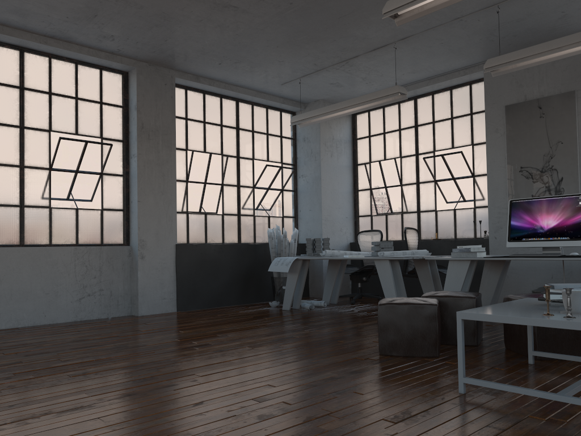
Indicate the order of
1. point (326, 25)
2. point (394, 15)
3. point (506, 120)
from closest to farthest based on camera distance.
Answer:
point (394, 15) < point (326, 25) < point (506, 120)

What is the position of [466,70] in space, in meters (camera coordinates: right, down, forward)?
(2.44, -2.24, 6.97)

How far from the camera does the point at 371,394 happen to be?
276 cm

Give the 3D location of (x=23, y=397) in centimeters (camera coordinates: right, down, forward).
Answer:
(-151, 93, 284)

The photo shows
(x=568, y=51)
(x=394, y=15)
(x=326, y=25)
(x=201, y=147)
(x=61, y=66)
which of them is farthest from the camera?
(x=201, y=147)

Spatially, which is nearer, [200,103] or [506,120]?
[506,120]

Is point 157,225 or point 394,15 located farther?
point 157,225

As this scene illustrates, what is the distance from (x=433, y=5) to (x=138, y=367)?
11.1 feet

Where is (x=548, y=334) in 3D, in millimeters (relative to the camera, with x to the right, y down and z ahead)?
(1790, 712, 3492)

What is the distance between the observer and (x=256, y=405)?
2.62 metres

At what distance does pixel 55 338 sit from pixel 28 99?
283 cm

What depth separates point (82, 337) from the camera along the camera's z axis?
15.8 feet

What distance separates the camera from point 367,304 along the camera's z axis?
23.5 feet

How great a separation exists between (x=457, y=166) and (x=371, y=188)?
1657 mm

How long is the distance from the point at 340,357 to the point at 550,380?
54.8 inches

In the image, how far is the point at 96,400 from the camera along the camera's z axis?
2756mm

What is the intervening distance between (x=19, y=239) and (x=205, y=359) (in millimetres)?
3200

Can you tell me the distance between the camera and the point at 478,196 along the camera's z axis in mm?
7166

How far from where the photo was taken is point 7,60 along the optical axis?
5.65 metres

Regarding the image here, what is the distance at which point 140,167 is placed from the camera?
6.44 m

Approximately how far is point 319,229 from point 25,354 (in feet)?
16.6

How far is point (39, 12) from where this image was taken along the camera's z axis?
5125mm

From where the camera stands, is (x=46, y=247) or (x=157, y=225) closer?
(x=46, y=247)
